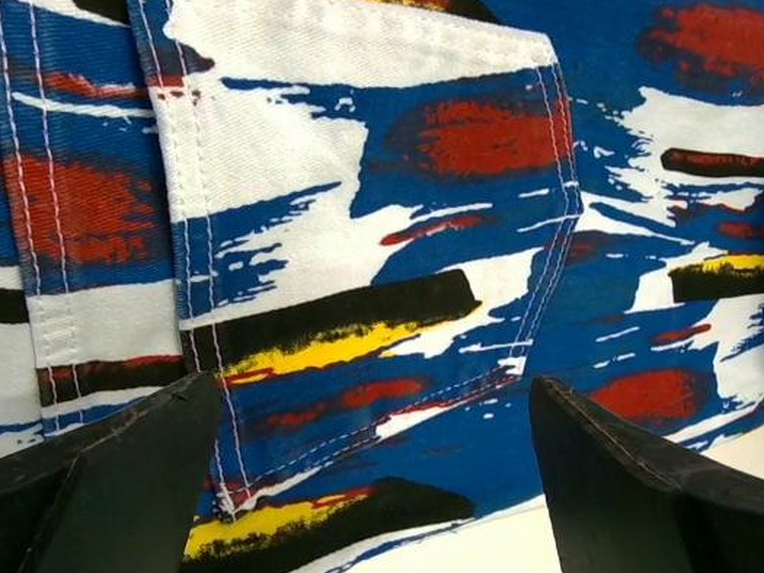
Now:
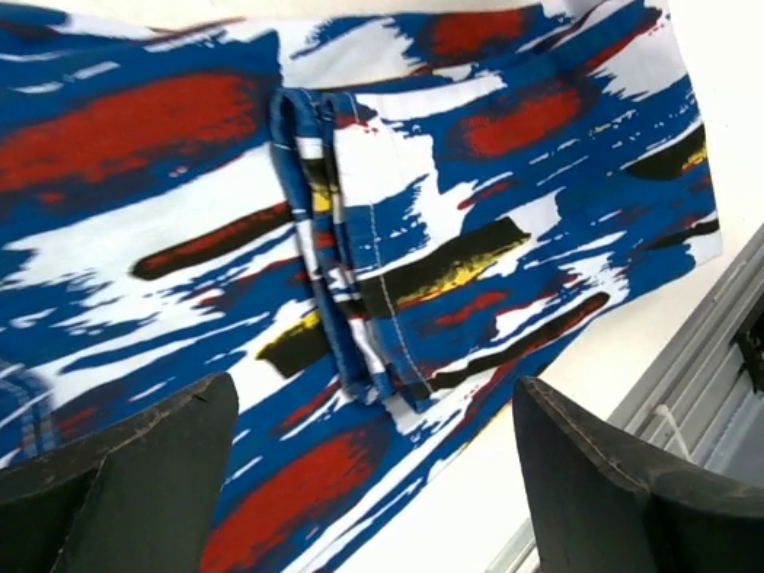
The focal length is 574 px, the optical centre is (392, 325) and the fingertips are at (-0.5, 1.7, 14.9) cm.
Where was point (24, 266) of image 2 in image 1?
[632, 109]
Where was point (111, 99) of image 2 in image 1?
[746, 13]
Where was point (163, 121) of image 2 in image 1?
[759, 48]
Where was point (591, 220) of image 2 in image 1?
out of view
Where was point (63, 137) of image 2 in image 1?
[717, 24]
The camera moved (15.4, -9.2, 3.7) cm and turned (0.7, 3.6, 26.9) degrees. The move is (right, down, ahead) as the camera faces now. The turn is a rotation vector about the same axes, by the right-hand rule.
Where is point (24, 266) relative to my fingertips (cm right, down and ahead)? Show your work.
Match in image 1: (632, 109)
Lens distortion: small
Corrected for the turn = (632, 109) rotated by (-0.7, -3.6, -26.9) degrees = (473, 46)
Parallax in x = 473 − 24 = 449 px
Pixels from centre = 473 − 392 = 81 px
Depth = (focal length × move right − pixels from centre × move ahead) ÷ parallax = (574 × 15.4 − 81 × 3.7) ÷ 449 = (8839.6 − 299.7) ÷ 449 = 8539.9 ÷ 449 = 19.0 cm
Right of the camera ≈ -12.4 cm
Down from the camera ≈ -2.0 cm
From the fingertips = (right, down, depth) − fingertips = (-12.4, -2.0, 19.0) − (-0.5, 1.7, 14.9) = (-11.9, -3.7, 4.1) cm
Is that point where the fingertips would close? no
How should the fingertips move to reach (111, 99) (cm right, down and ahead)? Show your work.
Match in image 1: (746, 13)
Lens distortion: small
Corrected for the turn = (746, 13) rotated by (-0.7, -3.6, -26.9) degrees = (528, -84)
Parallax in x = 528 − 111 = 417 px
Pixels from centre = 528 − 392 = 136 px
Depth = (focal length × move right − pixels from centre × move ahead) ÷ parallax = (574 × 15.4 − 136 × 3.7) ÷ 417 = (8839.6 − 503.2) ÷ 417 = 8336.4 ÷ 417 = 20.0 cm
Right of the camera ≈ -9.9 cm
Down from the camera ≈ -8.0 cm
From the fingertips = (right, down, depth) − fingertips = (-9.9, -8.0, 20.0) − (-0.5, 1.7, 14.9) = (-9.4, -9.7, 5.1) cm
Is that point where the fingertips would close? no
